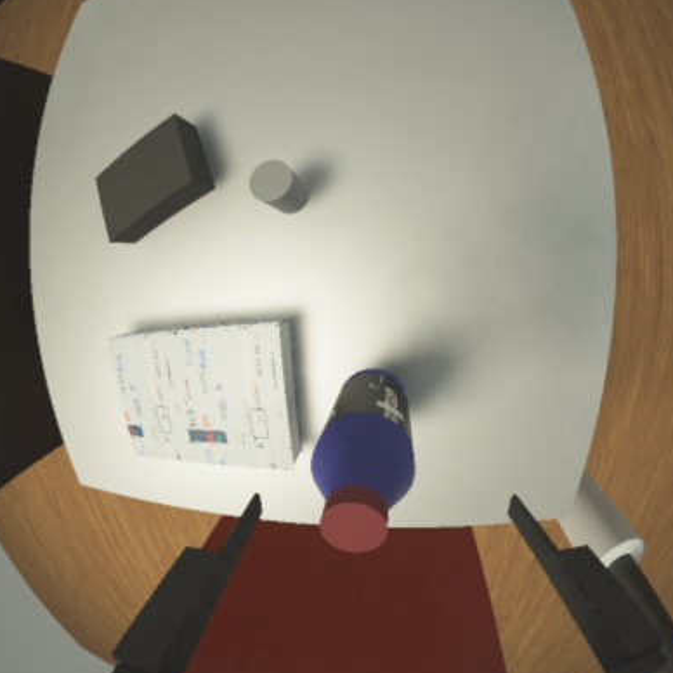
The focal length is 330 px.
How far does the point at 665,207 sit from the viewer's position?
669 mm

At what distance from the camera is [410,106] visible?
22.8cm

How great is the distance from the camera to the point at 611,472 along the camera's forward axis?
845 millimetres

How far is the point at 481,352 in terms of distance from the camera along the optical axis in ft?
0.832

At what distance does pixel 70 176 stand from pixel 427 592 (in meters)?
0.911

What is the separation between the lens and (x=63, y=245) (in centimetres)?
30.2

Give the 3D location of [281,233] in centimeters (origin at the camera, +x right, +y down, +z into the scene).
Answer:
(-4.5, -8.5, 26.3)

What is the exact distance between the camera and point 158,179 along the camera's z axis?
0.232 meters

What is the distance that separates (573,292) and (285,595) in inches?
28.33

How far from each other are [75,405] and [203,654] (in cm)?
49.5

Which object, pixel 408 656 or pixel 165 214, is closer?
pixel 165 214

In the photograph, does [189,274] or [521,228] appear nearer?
[521,228]

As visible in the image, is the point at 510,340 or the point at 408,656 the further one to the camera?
the point at 408,656

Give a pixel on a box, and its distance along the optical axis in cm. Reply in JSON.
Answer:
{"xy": [153, 181], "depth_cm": 23.3}

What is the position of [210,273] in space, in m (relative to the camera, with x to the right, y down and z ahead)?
(-0.111, -0.058, 0.279)

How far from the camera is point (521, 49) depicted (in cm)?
19.7

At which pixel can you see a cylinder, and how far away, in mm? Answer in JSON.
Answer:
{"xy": [280, 186], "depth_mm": 208}

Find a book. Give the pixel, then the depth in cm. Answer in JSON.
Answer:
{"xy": [212, 392], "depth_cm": 26.3}

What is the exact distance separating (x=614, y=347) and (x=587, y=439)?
2.720 feet

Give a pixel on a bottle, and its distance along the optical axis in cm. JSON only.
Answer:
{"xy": [363, 460], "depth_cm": 14.8}

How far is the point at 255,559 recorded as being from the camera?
0.641 m
